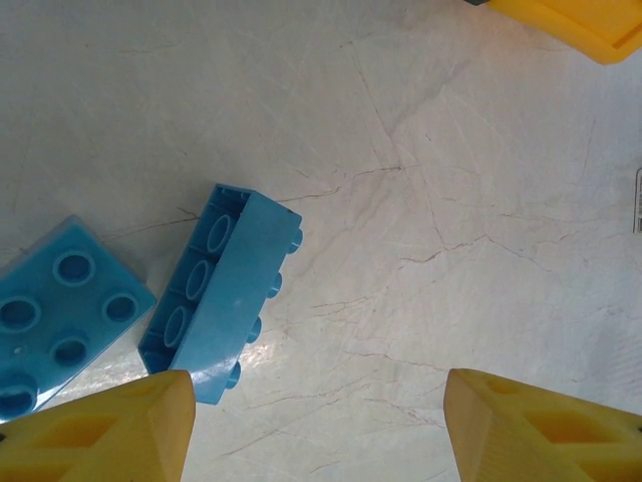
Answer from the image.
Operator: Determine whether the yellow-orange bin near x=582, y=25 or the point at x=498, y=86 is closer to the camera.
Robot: the yellow-orange bin near x=582, y=25
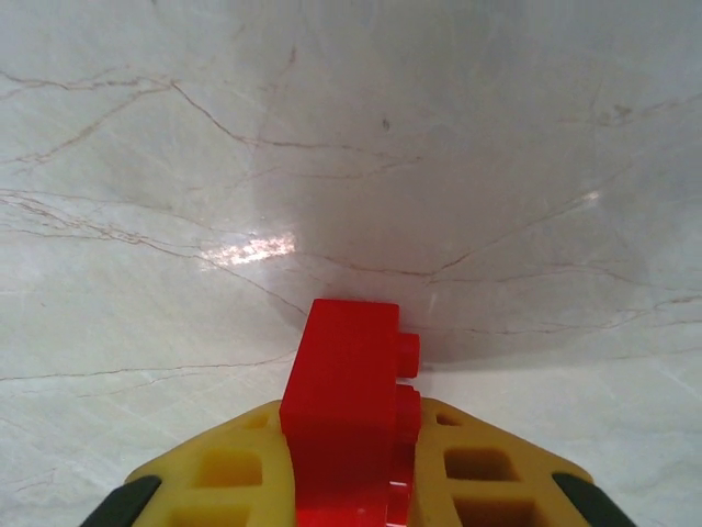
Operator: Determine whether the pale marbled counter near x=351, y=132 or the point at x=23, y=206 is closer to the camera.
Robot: the pale marbled counter near x=351, y=132
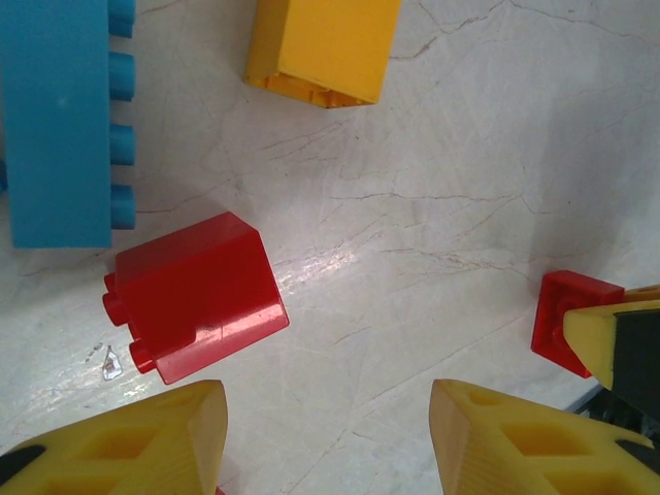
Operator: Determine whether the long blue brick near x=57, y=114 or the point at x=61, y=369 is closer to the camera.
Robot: the long blue brick near x=57, y=114
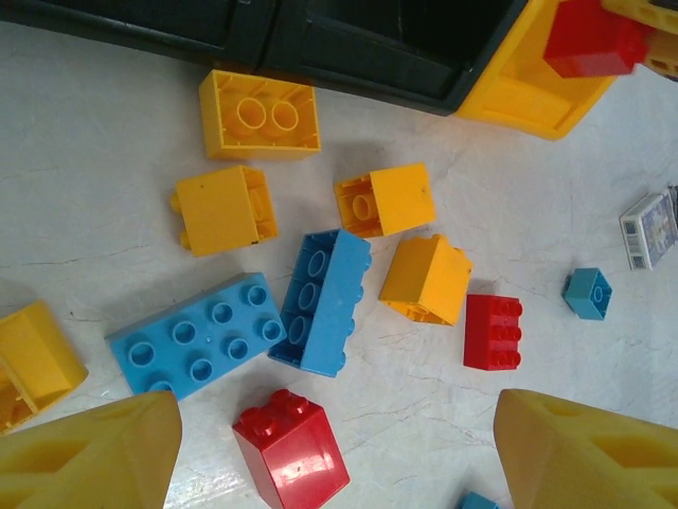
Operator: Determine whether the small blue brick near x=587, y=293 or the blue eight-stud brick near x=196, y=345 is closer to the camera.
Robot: the blue eight-stud brick
